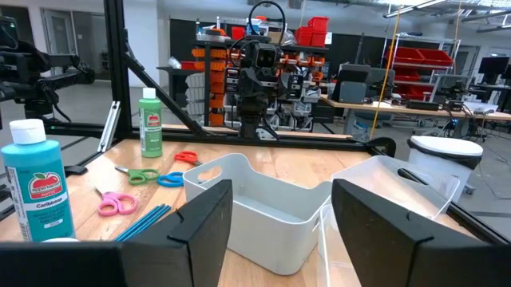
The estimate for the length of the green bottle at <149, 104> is 16.2 centimeters.
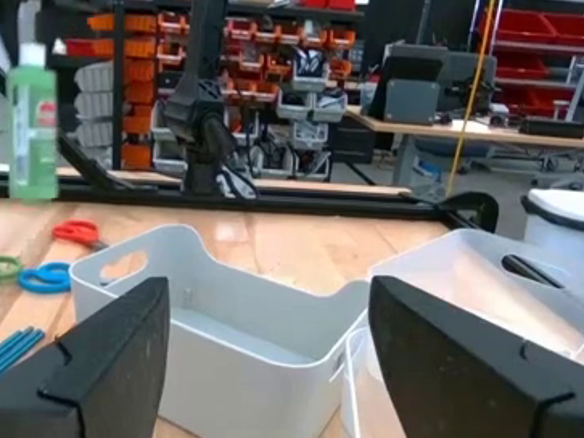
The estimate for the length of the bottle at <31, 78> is 16.3 centimeters.
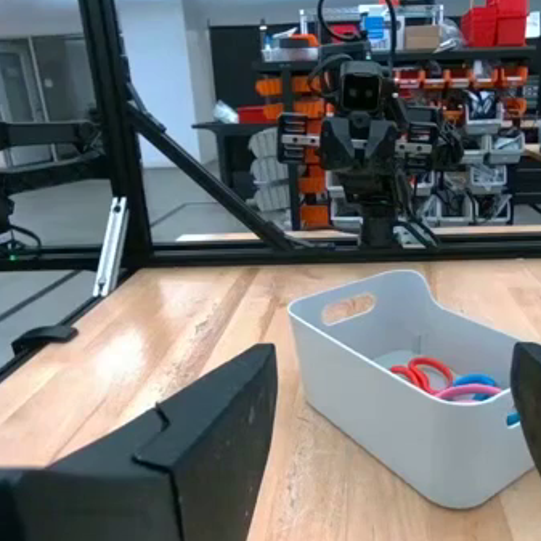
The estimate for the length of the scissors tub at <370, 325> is 20.4 centimeters.
